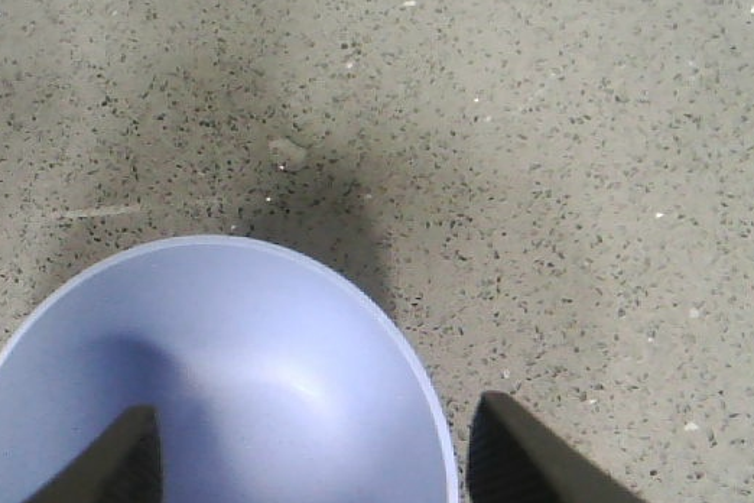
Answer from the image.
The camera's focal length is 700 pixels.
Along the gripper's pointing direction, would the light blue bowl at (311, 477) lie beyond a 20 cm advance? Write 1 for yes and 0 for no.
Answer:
0
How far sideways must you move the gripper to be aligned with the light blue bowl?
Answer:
Left 0.2 cm
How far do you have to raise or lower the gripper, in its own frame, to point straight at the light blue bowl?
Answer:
Down 9.4 cm
